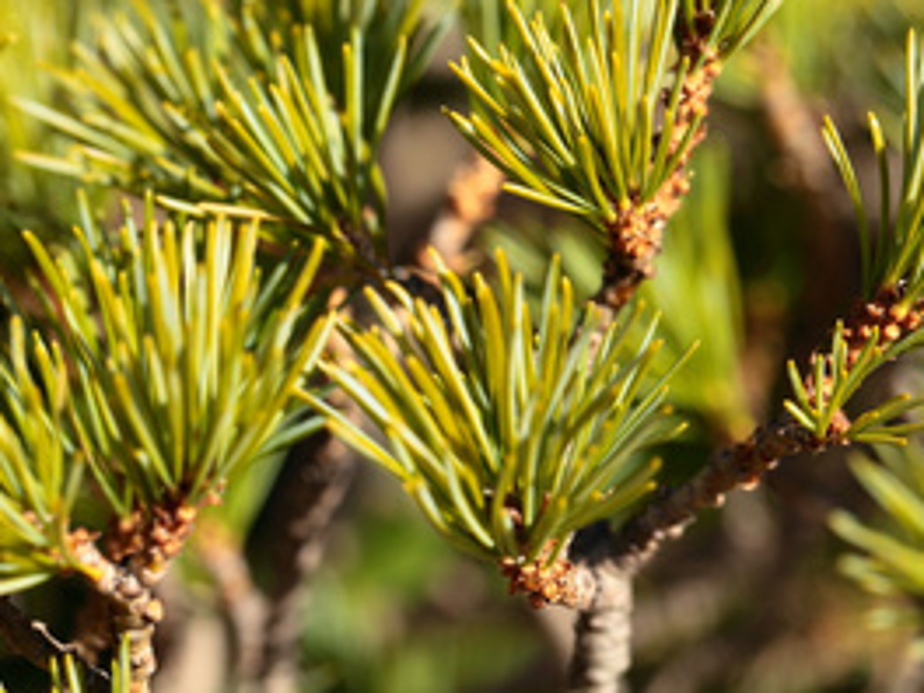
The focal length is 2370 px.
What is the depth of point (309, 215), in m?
0.343
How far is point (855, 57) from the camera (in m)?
0.451
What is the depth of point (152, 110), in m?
0.361
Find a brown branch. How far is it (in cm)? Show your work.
Pixel: (705, 491)
Edges: (579, 607), (838, 428)
Size in pixels = sqrt((838 - 579)**2 + (607 - 428)**2) = 315 px
Physical size ~ 4.3 cm
Depth = focal length * physical size / size in pixels = 2370 * 4.3 / 315 = 32.4 cm
